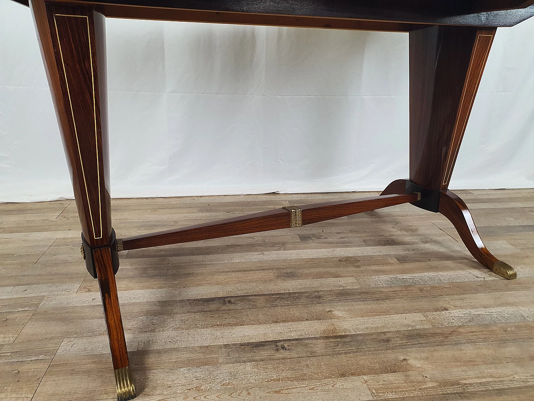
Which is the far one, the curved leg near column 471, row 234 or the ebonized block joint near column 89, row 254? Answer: The curved leg
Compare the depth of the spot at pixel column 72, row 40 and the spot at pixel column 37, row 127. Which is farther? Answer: The spot at pixel column 37, row 127
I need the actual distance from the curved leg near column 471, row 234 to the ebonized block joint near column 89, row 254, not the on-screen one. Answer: ~1.14 m
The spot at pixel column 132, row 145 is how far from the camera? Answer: ~2.33 m
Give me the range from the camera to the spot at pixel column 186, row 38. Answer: ~2.22 m
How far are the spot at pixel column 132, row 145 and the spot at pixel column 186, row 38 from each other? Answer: ~0.51 m
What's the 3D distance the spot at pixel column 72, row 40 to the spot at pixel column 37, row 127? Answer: ~1.24 m
